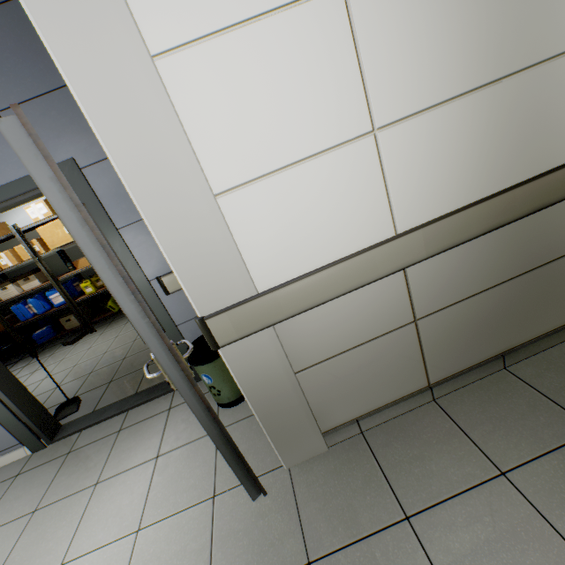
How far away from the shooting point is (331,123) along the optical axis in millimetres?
1164

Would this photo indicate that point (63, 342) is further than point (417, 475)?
Yes

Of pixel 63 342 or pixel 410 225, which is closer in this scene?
pixel 410 225

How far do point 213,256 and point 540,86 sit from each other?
1647mm

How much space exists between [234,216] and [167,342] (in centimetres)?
61

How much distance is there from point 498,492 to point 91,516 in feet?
8.13

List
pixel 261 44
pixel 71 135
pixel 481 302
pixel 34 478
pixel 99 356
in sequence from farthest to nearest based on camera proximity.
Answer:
pixel 99 356 > pixel 34 478 > pixel 71 135 > pixel 481 302 > pixel 261 44

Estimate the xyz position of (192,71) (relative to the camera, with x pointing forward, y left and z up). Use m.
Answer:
(1.03, 0.33, 0.76)

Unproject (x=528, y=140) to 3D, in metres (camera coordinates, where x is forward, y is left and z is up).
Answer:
(1.34, -1.17, 0.67)

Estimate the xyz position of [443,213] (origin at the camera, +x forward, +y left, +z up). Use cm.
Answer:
(139, -79, 34)

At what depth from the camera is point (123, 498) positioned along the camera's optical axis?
6.48ft

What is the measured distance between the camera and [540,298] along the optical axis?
1689 millimetres

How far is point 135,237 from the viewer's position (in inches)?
92.2

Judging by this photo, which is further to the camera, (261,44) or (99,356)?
(99,356)

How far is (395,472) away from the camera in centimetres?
151

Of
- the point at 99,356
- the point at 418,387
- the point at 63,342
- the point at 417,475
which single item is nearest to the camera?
the point at 417,475

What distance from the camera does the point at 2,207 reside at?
6.90ft

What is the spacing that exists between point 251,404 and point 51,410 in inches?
134

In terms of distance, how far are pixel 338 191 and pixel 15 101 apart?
232 centimetres

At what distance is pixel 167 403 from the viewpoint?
2752 mm

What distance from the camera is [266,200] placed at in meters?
1.22

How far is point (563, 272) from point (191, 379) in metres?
2.15

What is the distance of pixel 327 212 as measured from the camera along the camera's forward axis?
1.29m
